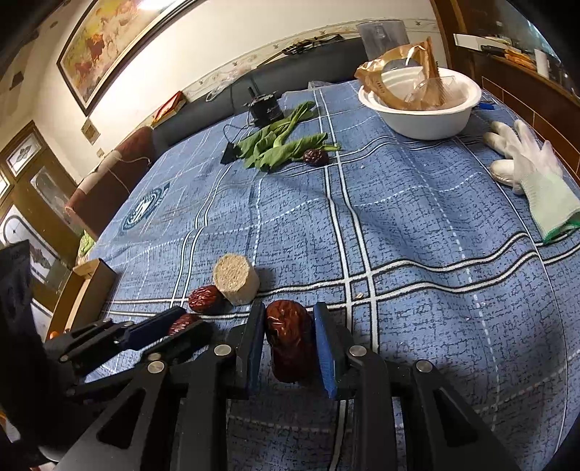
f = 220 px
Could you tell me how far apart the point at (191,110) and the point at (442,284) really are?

Around 1549 millimeters

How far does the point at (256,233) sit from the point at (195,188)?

Around 183 millimeters

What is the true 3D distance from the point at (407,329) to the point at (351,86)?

Around 470 millimeters

